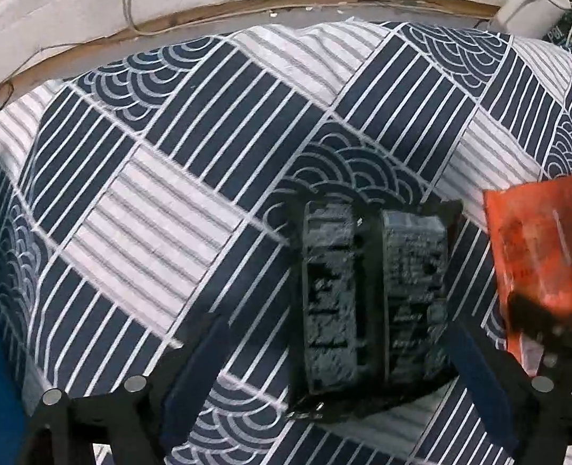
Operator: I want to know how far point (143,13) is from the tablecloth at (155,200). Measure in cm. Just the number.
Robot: 67.7
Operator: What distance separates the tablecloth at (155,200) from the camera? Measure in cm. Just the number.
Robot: 15.8
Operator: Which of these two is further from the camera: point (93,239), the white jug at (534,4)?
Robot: white jug at (534,4)
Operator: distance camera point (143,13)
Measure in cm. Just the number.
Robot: 56.2
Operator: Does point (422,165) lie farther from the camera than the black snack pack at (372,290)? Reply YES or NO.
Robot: YES
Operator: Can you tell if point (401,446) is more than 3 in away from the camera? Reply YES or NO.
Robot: YES
